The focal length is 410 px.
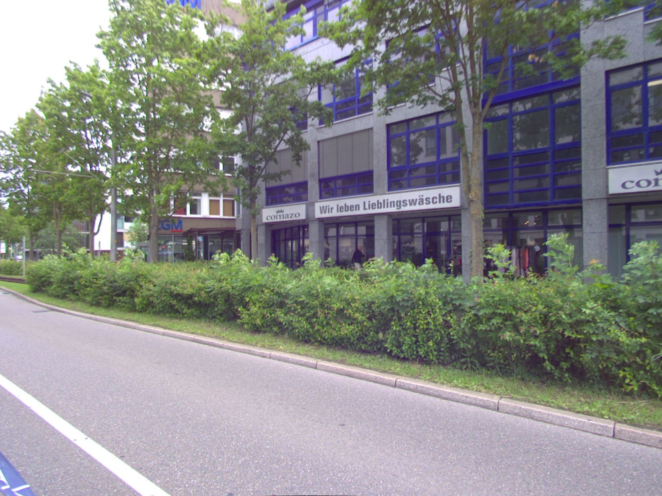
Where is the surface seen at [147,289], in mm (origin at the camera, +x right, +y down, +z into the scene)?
(-4410, 958, 9752)

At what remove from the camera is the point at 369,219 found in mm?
20035

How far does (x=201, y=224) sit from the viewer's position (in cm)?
3156

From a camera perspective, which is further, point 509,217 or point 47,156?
point 47,156

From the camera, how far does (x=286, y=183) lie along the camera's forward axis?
68.5ft

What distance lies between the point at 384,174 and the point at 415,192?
177cm

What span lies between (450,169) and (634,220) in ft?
20.5

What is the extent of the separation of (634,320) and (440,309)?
1945 millimetres

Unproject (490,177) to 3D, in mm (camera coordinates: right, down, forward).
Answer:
(5770, -2488, 15182)

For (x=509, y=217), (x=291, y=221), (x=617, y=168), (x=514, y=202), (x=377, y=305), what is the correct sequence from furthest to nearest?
(x=291, y=221) > (x=509, y=217) > (x=514, y=202) > (x=617, y=168) > (x=377, y=305)

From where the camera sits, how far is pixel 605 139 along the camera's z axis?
1250 cm

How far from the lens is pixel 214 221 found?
3201cm

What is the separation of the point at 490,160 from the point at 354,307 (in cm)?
1121

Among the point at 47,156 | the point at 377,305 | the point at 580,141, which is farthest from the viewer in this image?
the point at 47,156

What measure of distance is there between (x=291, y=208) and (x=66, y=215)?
2045cm

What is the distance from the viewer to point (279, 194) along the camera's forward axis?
70.2ft

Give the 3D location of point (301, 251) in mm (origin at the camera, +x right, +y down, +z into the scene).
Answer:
(-1750, 199, 23962)

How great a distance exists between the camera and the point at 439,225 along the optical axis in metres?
21.3

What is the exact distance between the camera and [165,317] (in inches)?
371

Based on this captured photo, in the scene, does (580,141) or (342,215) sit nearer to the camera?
(580,141)

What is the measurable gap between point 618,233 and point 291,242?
16.1 meters

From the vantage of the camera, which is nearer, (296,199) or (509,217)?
(509,217)

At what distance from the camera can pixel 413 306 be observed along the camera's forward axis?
5.43 meters
